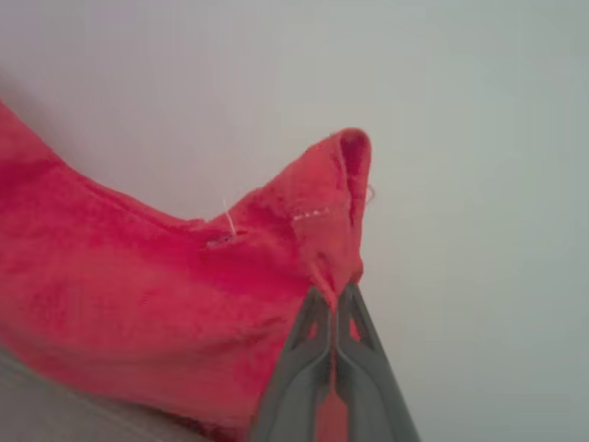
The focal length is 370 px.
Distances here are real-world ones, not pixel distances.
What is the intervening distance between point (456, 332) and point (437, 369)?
2.7cm

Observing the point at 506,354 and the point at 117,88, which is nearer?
the point at 506,354

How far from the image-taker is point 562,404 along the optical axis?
0.674 ft

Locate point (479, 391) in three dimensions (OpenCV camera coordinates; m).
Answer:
(0.122, 0.112, 0.232)

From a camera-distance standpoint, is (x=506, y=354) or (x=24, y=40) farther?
(x=24, y=40)

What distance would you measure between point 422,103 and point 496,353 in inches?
6.68

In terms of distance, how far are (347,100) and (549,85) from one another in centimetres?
13.0

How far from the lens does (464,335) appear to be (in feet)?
0.750

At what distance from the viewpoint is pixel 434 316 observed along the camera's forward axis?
0.770 ft

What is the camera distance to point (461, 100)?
23.8 cm

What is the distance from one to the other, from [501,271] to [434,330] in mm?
61

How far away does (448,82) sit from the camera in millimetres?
240

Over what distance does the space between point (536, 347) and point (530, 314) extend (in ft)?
0.065

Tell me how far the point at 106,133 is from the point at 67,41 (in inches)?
2.83

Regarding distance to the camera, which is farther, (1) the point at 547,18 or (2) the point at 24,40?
(2) the point at 24,40

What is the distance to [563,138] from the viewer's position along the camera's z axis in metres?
0.221

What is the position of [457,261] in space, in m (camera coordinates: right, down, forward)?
(0.111, 0.028, 0.245)

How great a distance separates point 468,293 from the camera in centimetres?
23.5

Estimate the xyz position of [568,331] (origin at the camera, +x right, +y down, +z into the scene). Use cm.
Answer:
(16.0, 6.5, 20.1)

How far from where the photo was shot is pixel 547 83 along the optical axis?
224 millimetres

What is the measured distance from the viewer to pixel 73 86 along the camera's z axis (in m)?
0.296
